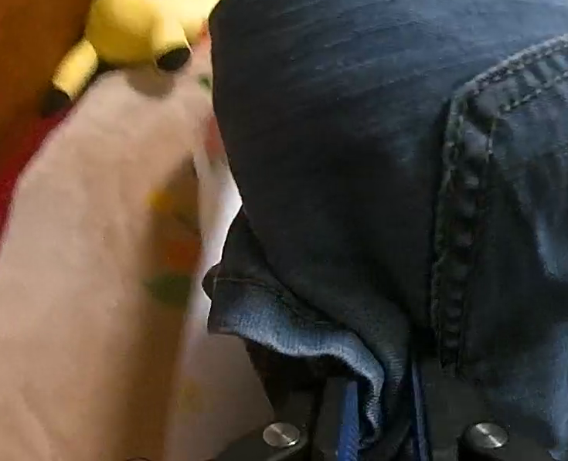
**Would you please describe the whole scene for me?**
A dark blue denim garment with visible stitching fills much of the view, with the gripper's dark jaws at the bottom edge. Behind it is a pale beige fabric surface with some blurry green, orange and yellow patches. A yellow soft toy with black tips is partly visible at the top left.

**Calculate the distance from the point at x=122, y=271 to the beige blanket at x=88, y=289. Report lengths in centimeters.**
About 4.2cm, straight-line.

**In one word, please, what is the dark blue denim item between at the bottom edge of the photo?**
Jaws

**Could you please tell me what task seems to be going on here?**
Handling a pair of jeans

